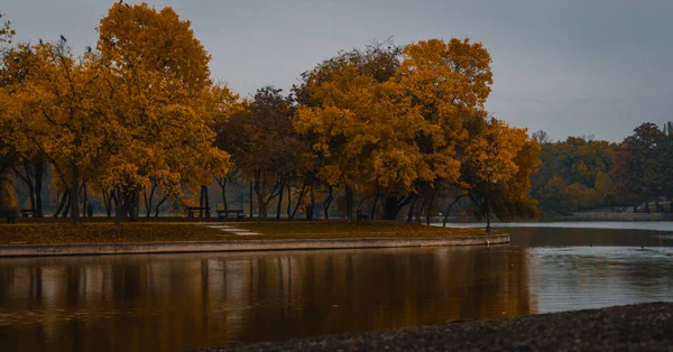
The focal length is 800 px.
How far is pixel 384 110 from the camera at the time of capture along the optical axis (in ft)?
219

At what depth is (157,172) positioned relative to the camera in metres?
52.6

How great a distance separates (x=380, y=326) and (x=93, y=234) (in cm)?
3566

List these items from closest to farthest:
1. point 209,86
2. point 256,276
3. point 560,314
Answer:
point 560,314, point 256,276, point 209,86

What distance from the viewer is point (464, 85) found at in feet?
234

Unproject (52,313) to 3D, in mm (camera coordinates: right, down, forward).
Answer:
(-8645, 4178, 24281)

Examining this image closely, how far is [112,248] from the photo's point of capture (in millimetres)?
49812

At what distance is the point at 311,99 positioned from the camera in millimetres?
74812

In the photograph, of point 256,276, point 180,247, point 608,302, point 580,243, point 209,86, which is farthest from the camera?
point 209,86

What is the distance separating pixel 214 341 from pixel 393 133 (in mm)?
47817

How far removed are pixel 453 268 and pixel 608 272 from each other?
7318 mm

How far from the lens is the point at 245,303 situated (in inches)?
1038

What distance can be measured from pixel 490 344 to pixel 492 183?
198ft

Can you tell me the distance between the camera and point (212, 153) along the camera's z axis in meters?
57.8

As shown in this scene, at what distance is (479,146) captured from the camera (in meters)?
71.2

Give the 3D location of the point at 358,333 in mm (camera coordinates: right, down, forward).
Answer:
(507, 3651, 18500)

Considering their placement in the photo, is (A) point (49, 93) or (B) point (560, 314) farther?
(A) point (49, 93)

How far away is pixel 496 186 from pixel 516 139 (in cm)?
477

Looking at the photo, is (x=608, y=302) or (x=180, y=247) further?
(x=180, y=247)

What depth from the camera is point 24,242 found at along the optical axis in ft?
162

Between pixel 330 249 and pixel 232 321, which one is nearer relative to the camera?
pixel 232 321

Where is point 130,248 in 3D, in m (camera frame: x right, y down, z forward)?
(-12.97, 4.56, 50.31)

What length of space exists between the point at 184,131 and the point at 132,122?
12.4ft
